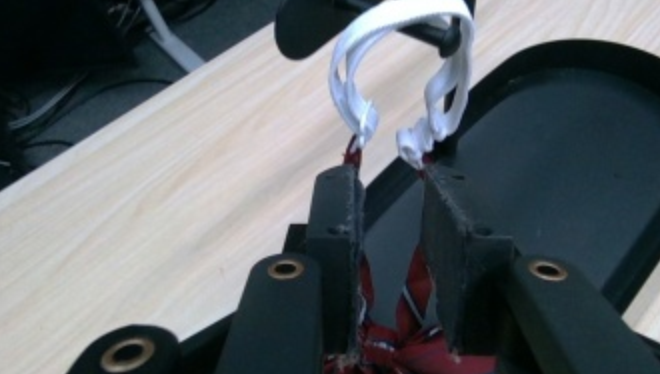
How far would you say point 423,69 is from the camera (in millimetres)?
383

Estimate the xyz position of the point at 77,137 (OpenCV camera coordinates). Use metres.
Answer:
(-0.824, -0.165, 1.451)

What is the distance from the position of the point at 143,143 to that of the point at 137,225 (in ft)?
0.28

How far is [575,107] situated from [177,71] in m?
1.49

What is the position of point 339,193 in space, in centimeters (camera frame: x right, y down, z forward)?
(0.2, 0.1, 9.3)

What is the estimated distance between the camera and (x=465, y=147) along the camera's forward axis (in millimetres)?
322

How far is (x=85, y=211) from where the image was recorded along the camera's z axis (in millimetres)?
353

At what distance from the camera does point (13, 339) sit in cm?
30.0

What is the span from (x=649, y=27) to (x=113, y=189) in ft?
1.58

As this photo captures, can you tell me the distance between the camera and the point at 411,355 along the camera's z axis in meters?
0.20

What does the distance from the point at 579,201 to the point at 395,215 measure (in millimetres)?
124

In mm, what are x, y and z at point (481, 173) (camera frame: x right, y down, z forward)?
(109, -10, 307)

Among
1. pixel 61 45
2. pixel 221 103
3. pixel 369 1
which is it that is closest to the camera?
pixel 369 1

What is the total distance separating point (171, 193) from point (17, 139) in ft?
4.72

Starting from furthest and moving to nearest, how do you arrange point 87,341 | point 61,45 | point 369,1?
point 61,45, point 87,341, point 369,1

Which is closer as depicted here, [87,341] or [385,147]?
[87,341]

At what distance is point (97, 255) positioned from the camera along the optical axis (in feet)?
1.07

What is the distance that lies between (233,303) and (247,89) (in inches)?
8.04

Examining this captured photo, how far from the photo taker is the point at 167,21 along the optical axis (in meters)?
1.77

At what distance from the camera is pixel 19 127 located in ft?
4.73

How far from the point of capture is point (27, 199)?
1.219 feet

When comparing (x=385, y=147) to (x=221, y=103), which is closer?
(x=385, y=147)

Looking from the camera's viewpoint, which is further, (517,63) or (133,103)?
(133,103)
